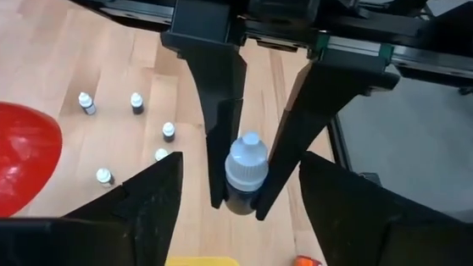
If I put my fingers on the right side of the cap at 103,173, from the camera's view, are they between the cap at 103,173 and the red cone-shaped lamp? no
If a background remover erased everything farther away than the nearer of the red cone-shaped lamp and the white-capped bottle at 247,165, would the red cone-shaped lamp be erased? yes
Adding atmospheric haze in post, where far objects fade toward gray, which of the red cone-shaped lamp or the cap at 103,173 would fade more toward gray? the cap
A cursor meant for the white-capped bottle at 247,165 was placed on the red cone-shaped lamp by mistake. Which direction, as seen in this photo, corrects it: left or right? right
If the white-capped bottle at 247,165 were shoved straight toward the cap at 103,173, which way would it slide in the camera's view, left or right? left
